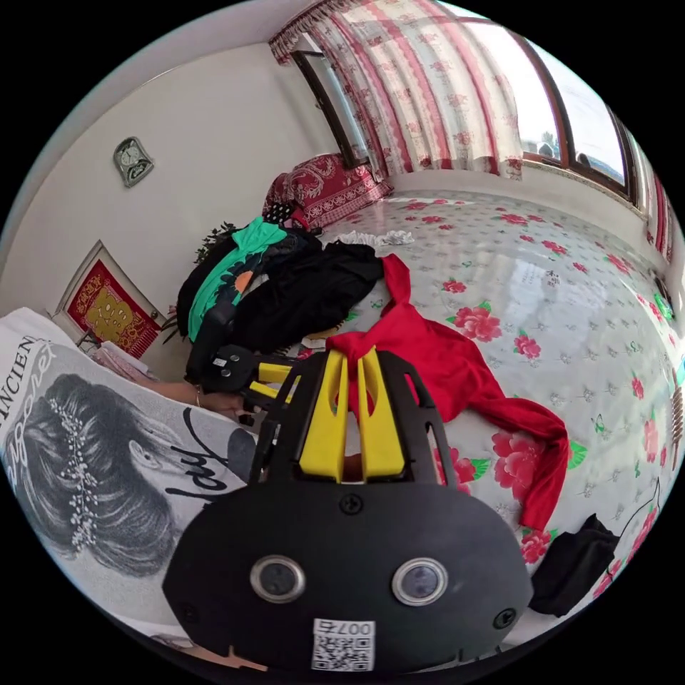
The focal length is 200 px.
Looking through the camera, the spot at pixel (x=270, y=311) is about 93 centimetres away.
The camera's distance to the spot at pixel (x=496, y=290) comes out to 75 centimetres.
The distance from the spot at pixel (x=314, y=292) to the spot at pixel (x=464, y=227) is 128 centimetres.
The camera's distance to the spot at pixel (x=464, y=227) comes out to 119 centimetres.
